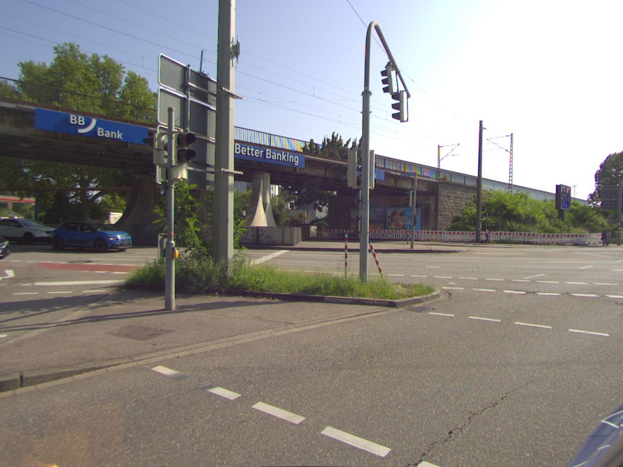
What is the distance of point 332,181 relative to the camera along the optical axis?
1443 inches

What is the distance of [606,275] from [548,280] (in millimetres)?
2697

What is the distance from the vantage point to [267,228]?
74.2 feet

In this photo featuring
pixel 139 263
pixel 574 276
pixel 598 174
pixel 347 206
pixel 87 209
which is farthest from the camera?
pixel 598 174

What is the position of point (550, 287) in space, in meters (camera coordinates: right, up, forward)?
(5.82, -1.27, 9.55)

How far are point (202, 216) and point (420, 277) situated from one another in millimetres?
6229

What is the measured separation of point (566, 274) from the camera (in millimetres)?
11962

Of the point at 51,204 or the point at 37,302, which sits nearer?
the point at 37,302

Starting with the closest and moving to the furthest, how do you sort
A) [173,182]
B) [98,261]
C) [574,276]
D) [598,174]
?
1. [173,182]
2. [574,276]
3. [98,261]
4. [598,174]

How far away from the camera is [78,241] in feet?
62.5

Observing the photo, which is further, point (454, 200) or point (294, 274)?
point (454, 200)

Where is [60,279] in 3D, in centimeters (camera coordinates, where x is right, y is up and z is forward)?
(-669, -117, 1017)

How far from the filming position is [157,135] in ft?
22.4

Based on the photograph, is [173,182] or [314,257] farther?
[314,257]

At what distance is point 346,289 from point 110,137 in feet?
54.6

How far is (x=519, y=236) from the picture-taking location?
3832 cm

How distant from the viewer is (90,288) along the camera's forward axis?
9.01 meters

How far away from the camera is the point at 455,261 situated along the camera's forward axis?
15.7 meters

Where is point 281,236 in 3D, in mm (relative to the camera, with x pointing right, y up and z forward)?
(-1748, -182, 22484)

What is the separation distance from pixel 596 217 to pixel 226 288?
2703 inches

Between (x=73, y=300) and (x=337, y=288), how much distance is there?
5.31 metres

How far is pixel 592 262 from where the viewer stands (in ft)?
51.6

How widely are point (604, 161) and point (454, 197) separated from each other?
28.1m
